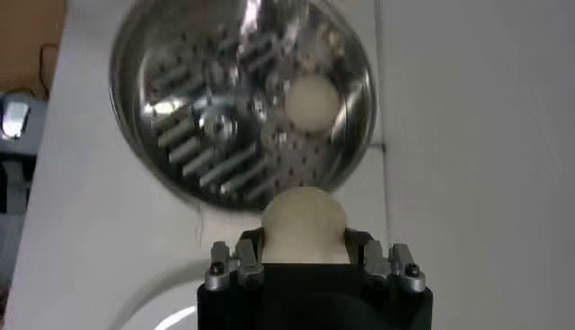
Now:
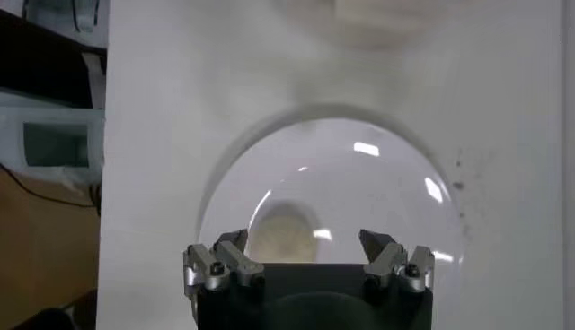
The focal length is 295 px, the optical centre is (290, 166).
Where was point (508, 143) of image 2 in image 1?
out of view
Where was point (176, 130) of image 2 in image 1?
out of view
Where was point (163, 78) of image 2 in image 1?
[71, 300]
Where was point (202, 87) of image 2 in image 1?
[103, 307]
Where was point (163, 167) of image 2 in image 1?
out of view
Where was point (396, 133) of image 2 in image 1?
out of view
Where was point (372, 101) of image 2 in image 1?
hidden
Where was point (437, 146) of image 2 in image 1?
out of view
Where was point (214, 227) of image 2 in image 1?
out of view
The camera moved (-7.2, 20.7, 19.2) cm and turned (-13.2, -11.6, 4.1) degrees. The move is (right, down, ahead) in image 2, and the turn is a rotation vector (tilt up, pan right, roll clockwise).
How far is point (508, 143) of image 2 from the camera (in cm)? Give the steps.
Match in image 1: out of view, so can't triangulate
Estimated depth ~ 36.3 cm
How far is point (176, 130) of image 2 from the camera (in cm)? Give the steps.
Match in image 1: out of view, so can't triangulate
Estimated depth ~ 33.0 cm
